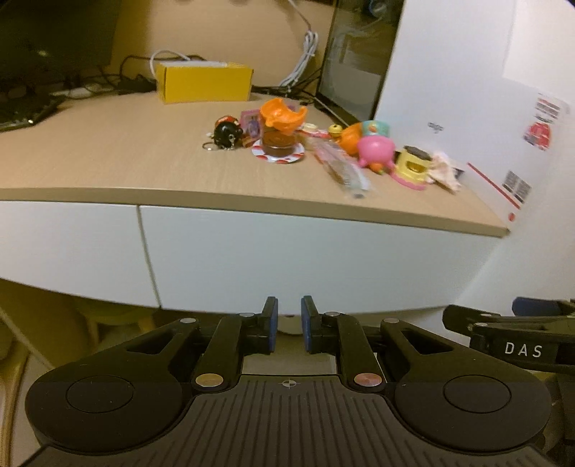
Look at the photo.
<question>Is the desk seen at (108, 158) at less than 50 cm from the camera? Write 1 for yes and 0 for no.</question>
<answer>1</answer>
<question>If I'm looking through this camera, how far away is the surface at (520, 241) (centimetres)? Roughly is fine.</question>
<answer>Somewhere near 28 cm.</answer>
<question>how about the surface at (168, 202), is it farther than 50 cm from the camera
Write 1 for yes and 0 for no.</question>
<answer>0</answer>
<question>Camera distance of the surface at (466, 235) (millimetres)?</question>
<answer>Maybe 290 mm.</answer>
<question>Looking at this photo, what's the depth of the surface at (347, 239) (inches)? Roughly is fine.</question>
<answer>Somewhere near 11 in.</answer>
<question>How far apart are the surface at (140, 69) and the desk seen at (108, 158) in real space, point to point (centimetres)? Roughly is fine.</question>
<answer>About 51 cm apart.</answer>
